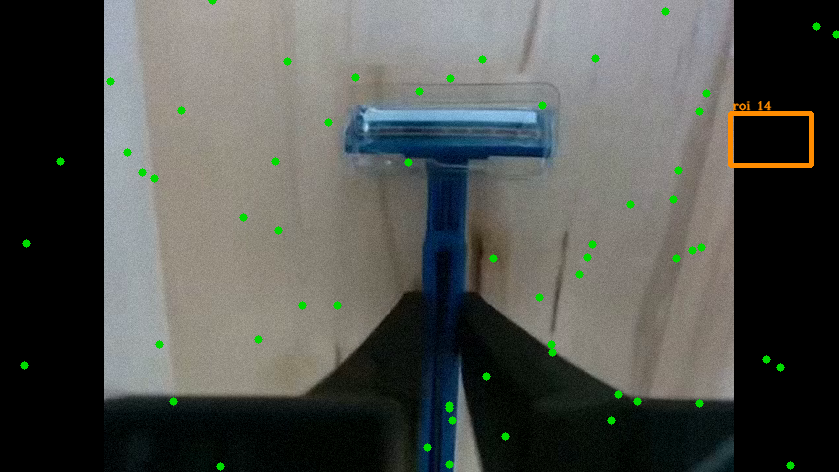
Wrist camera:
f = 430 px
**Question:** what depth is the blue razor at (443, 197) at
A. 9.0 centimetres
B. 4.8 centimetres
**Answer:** A

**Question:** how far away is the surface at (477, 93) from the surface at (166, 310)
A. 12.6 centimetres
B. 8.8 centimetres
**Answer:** B

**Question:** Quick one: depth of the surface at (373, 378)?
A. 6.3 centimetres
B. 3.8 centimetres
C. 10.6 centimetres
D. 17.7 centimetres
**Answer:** A

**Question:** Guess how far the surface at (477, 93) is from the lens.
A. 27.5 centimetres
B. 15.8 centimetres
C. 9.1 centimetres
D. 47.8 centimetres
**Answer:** C

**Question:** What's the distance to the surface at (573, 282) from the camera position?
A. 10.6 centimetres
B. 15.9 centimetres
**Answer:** A

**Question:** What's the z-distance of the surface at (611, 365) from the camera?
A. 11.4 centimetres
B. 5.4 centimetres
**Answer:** A

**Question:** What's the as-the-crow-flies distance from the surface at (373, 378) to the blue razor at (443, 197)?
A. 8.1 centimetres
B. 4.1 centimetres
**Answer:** B

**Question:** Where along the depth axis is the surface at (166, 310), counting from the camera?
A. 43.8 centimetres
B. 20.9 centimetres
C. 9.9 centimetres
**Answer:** C

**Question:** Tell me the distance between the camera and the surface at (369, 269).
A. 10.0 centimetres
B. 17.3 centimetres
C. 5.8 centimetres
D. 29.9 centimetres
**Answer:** A

